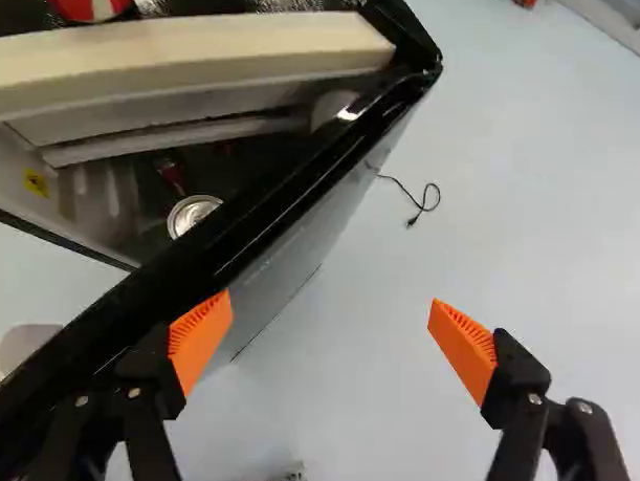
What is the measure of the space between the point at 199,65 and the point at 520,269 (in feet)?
4.684

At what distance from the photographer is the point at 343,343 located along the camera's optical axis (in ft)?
3.002

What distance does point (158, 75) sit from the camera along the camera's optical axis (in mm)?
207

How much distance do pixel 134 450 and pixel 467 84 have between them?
2.041 meters

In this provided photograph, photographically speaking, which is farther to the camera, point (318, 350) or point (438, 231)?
point (438, 231)

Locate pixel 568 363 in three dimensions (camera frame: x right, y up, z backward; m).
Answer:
(1.095, -0.541, -1.014)

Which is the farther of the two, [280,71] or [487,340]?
[280,71]

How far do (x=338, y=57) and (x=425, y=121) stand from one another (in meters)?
1.366

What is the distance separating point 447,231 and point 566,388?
2.718 feet

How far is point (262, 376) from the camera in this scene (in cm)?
82.8

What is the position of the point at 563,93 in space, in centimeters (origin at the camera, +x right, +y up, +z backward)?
(171.1, 103.5, -166.6)

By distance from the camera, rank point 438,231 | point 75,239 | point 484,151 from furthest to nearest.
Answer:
point 484,151 > point 438,231 > point 75,239

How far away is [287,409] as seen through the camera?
81.5 cm

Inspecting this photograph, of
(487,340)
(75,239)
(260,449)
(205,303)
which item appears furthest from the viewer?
(260,449)

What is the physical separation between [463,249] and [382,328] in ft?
1.789

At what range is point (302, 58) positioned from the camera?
0.739 ft

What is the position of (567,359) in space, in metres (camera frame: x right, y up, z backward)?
(1.092, -0.529, -1.017)

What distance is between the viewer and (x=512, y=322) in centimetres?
104.7

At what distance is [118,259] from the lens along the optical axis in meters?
0.470

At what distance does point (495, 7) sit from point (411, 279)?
2435 millimetres

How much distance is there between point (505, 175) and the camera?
131.8 centimetres

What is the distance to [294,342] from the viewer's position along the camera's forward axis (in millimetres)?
885

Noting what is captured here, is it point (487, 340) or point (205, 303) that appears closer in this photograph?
point (487, 340)
